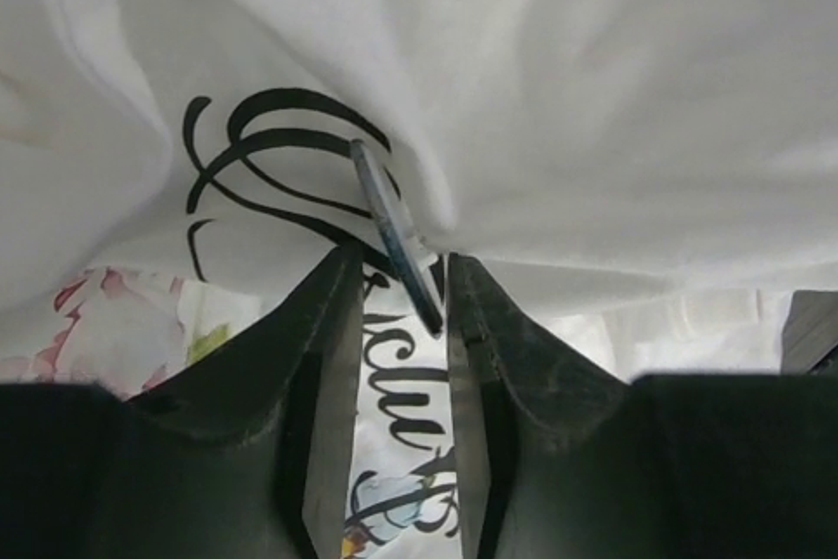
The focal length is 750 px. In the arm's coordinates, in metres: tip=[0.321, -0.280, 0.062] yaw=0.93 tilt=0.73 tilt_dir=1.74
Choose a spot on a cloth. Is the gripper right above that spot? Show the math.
Cloth: at (727, 54)
Where the gripper would land: (391, 256)
Error right in the image ≈ 0.076 m
Error up in the image ≈ 0.035 m
Image right, in the arm's axes = (cos(yaw), sin(yaw)) = (cos(0.93), sin(0.93)) = (0.598, 0.802)
Image up, in the arm's axes = (-sin(yaw), cos(yaw)) = (-0.802, 0.598)
Move = error right × image right + error up × image up = 0.076 × (0.598, 0.802) + 0.035 × (-0.802, 0.598) = (0.017, 0.082) m
Target = tip + move = (0.321, -0.280) + (0.017, 0.082) = (0.338, -0.198) m
Length of the move = √(0.017² + 0.082²) = 0.084 m
Lined up (within 0.02 m)? 0.084 ≥ 0.02, so no
